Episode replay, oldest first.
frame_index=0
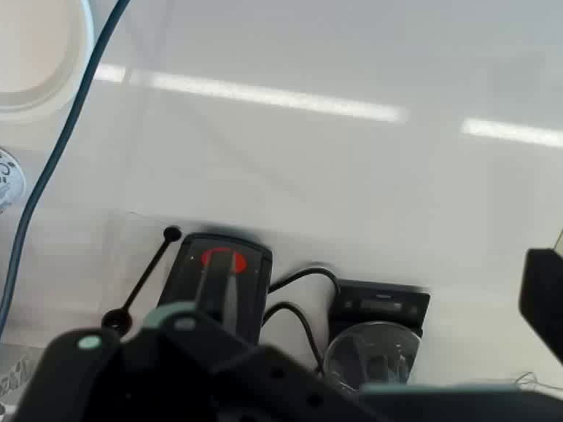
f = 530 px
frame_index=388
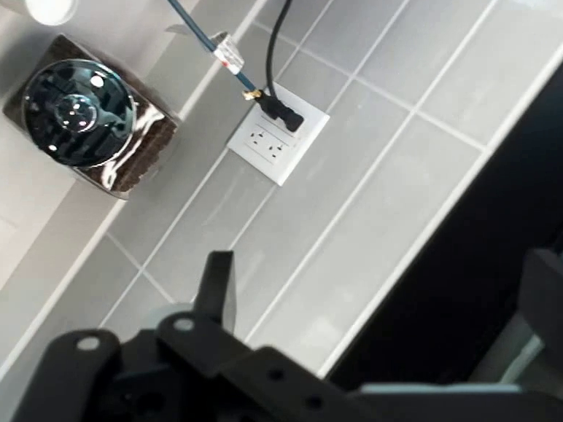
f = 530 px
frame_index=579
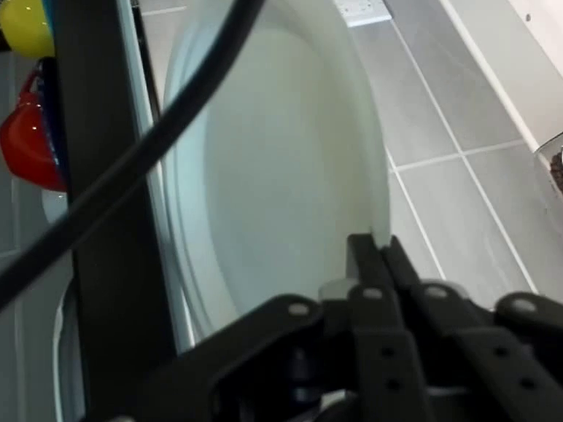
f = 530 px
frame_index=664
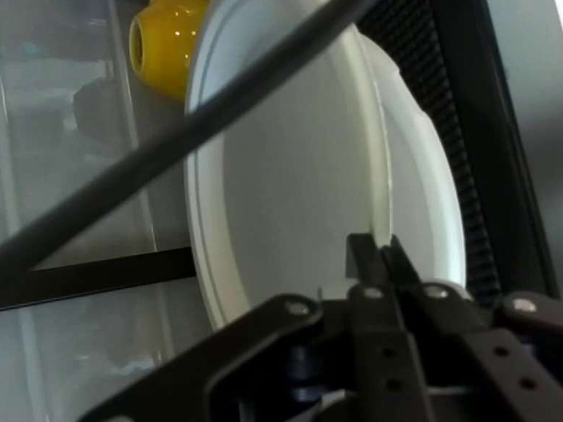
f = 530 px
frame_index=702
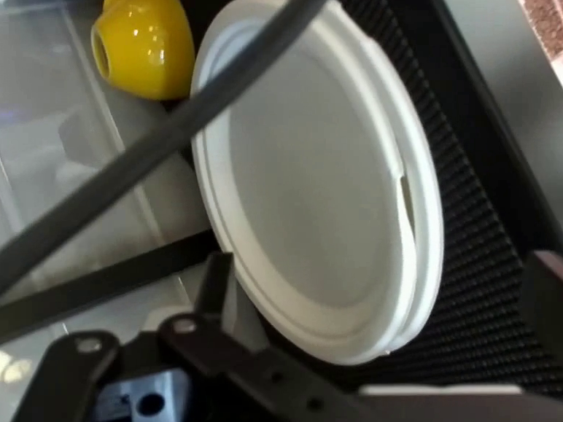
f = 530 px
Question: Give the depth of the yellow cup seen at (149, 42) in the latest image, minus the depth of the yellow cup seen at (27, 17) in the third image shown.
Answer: -10.1 cm

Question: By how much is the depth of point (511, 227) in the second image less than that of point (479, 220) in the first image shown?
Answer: 39.4 cm

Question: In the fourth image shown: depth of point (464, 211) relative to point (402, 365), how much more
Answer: 13.0 cm

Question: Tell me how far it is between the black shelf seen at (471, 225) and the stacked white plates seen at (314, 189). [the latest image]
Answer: 11.4 cm

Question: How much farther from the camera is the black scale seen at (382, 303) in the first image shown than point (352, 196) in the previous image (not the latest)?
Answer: 52.5 cm

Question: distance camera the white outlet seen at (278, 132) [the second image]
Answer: 74.9 cm

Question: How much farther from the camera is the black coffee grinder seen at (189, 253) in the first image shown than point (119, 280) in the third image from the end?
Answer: 32.1 cm

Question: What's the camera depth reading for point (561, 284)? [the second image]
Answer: 13.8 cm

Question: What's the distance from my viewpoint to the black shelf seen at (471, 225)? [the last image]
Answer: 23.8 cm

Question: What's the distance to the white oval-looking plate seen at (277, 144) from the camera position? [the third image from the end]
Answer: 23.3 cm

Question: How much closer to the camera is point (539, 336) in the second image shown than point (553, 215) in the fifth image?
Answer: 5.7 cm

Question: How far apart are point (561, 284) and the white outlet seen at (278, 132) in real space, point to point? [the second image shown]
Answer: 62.9 cm

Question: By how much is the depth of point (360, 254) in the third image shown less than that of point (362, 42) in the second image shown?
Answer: 57.7 cm

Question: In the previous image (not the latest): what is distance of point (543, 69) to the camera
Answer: 21.5 cm

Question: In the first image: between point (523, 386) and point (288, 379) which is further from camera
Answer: Point (523, 386)

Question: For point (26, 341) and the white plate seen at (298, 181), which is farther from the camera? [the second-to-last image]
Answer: Point (26, 341)

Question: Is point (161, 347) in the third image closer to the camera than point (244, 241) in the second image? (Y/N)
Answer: Y

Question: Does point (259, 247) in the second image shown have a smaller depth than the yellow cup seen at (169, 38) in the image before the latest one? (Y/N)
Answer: N

